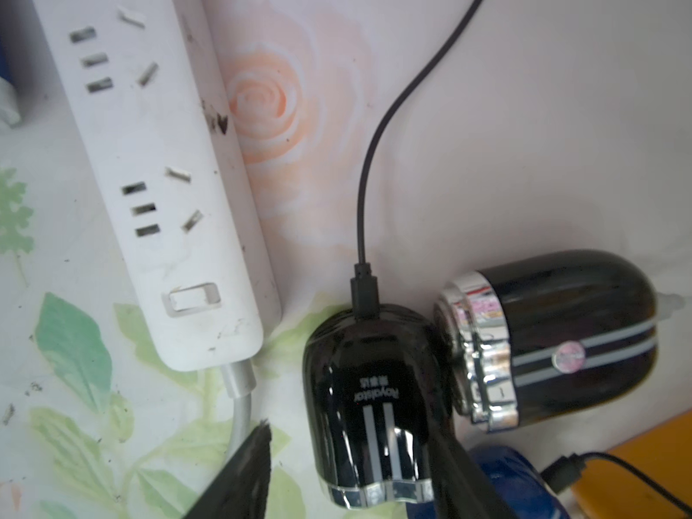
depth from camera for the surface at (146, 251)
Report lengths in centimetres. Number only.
10.1

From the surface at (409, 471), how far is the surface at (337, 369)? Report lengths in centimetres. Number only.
3.7

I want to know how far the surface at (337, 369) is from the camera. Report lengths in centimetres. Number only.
9.6

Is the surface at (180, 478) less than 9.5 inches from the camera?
Yes

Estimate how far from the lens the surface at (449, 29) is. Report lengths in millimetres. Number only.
110

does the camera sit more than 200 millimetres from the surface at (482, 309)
No

